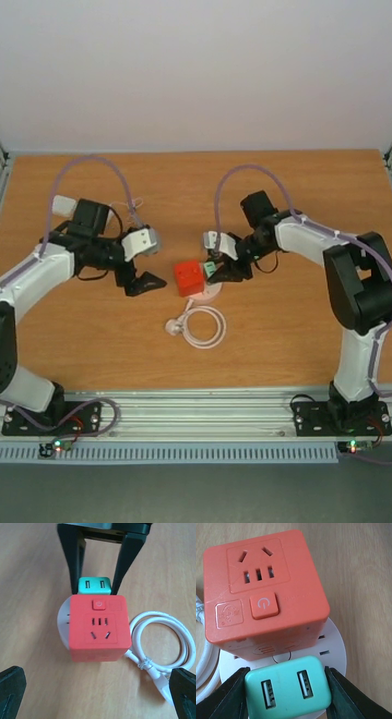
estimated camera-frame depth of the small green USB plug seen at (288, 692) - 7.5 cm
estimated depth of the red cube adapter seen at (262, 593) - 7.5 cm
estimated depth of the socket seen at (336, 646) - 12.6 cm
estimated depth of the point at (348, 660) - 15.2 cm
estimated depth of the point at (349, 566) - 18.9 cm
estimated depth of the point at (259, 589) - 7.8 cm
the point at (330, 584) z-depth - 18.1 cm
